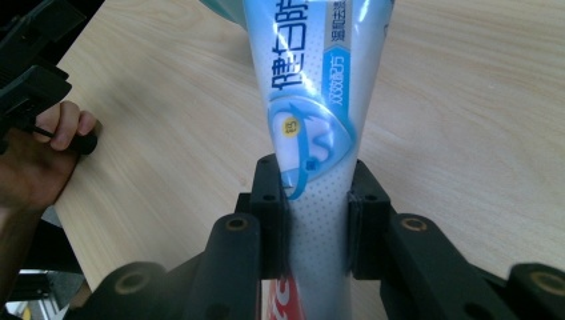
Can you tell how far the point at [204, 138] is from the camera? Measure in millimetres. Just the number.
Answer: 240
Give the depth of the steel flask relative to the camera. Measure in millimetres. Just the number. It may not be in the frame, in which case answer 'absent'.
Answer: absent
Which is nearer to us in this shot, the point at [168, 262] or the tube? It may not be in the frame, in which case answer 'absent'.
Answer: tube
